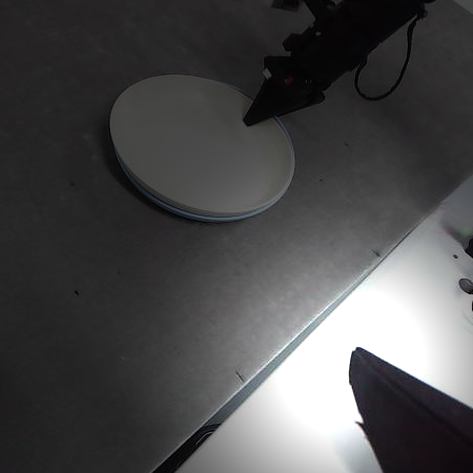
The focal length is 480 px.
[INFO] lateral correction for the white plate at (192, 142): right: 1.9 cm
